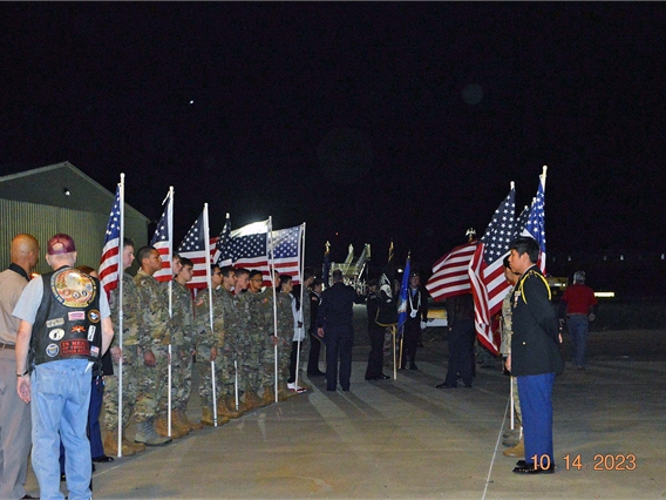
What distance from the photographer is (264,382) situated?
12897 mm

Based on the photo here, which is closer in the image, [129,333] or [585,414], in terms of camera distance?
[129,333]

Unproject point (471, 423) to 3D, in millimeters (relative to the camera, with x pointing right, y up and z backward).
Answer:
(1760, -2190, -10690)

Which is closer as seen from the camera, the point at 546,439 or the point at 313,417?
the point at 546,439

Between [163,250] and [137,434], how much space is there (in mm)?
2115

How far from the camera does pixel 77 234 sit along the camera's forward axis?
138 ft

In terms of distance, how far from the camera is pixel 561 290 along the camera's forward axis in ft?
201

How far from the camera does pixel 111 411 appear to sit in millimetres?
8989

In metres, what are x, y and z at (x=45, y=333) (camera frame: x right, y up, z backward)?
(-2.12, -0.62, -6.22)

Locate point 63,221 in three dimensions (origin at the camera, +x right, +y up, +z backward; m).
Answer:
(-13.14, 1.40, -41.20)

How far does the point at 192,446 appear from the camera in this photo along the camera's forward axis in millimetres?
9295

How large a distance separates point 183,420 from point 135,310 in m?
1.81

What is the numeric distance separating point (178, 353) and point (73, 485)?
135 inches

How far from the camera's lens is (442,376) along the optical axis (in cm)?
1636

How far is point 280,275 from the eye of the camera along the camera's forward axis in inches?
559

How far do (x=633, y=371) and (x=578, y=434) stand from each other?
23.3 ft

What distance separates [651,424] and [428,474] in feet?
13.0

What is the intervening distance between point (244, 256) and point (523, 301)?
6.35 meters

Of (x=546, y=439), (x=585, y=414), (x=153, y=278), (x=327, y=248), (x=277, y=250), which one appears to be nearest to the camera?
(x=546, y=439)

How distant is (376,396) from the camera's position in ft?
44.3

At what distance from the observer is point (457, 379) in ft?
49.0

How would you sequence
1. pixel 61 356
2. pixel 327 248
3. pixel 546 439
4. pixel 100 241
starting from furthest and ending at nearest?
pixel 100 241 → pixel 327 248 → pixel 546 439 → pixel 61 356

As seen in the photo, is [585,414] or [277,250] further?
[277,250]
